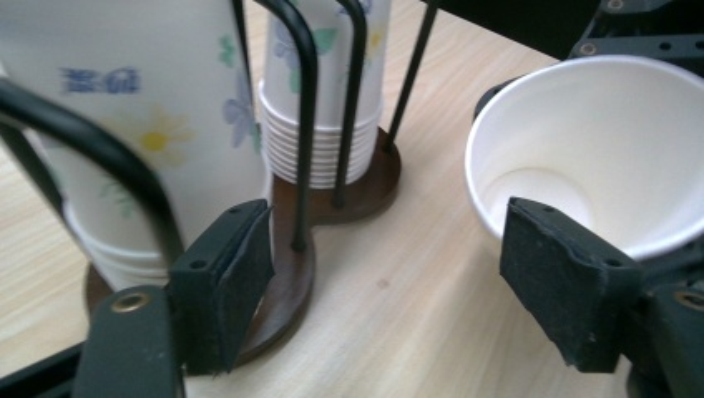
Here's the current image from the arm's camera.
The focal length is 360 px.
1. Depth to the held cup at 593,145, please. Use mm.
135 mm.
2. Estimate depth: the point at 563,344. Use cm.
7.4 cm.
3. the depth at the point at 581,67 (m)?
0.120 m.
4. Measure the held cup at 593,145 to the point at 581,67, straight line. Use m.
0.031 m.
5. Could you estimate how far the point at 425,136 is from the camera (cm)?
29.1 cm.
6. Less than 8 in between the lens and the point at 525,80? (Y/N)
Y.
